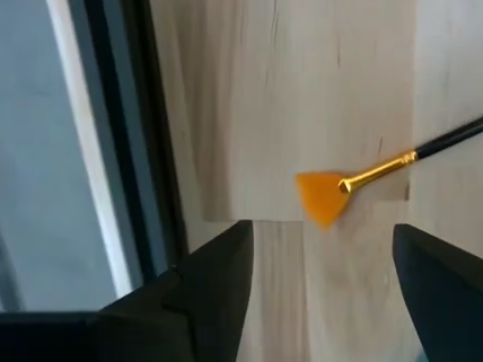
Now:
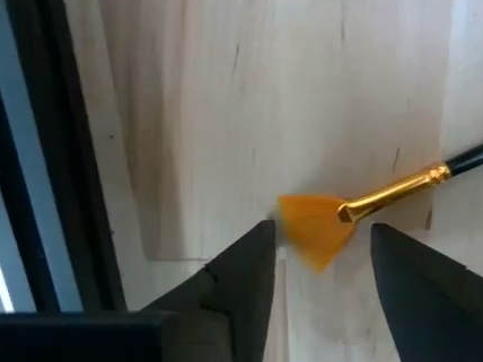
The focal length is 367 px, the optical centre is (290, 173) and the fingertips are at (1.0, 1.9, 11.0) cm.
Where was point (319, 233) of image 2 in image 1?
[324, 200]
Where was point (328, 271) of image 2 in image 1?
[333, 229]
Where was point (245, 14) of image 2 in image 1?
[272, 51]
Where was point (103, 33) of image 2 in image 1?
[180, 64]
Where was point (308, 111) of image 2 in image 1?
[316, 113]
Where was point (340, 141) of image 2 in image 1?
[338, 134]
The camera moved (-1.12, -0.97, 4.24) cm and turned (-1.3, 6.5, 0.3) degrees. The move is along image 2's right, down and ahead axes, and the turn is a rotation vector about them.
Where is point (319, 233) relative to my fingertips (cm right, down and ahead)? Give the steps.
Same point in image 1: (324, 200)
Lens distortion: small
Without the rotation = (324, 200) rotated by (1.3, -6.5, -0.3) degrees = (282, 191)
Disparity in y = 191 − 233 = -42 px
Pixels from centre = 191 − 173 = 18 px
Depth = (focal length × move down − pixels from centre × move ahead) / disparity = (367 × (-0.97) − 18 × 4.24) / (-42) = (-355.99 − 76.32) / (-42) = -432.31 / (-42) = 10.3 cm
Right of the camera = (x − centre x) × depth / focal length = (319 − 290) × 10.3 / 367 = 0.8 cm
Down from the camera = (y − centre y) × depth / focal length = (233 − 173) × 10.3 / 367 = 1.7 cm
From the fingertips = (right, down, depth) − fingertips = (0.8, 1.7, 10.3) − (1.0, 1.9, 11.0) = (-0.2, -0.2, -0.7) cm
Between the fingers? yes
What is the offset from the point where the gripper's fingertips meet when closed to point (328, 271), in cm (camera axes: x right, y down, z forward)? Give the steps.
Same point in image 1: (333, 229)
Lens distortion: small
Without the rotation = (333, 229) rotated by (1.3, -6.5, -0.3) degrees = (291, 220)
Disparity in y = 220 − 271 = -51 px
Pixels from centre = 220 − 173 = 47 px
Depth = (focal length × move down − pixels from centre × move ahead) / disparity = (367 × (-0.97) − 47 × 4.24) / (-51) = (-355.99 − 199.28) / (-51) = -555.27 / (-51) = 10.9 cm
Right of the camera = (x − centre x) × depth / focal length = (328 − 290) × 10.9 / 367 = 1.1 cm
Down from the camera = (y − centre y) × depth / focal length = (271 − 173) × 10.9 / 367 = 2.9 cm
From the fingertips = (right, down, depth) − fingertips = (1.1, 2.9, 10.9) − (1.0, 1.9, 11.0) = (0.1, 1.0, -0.1) cm
Between the fingers? yes
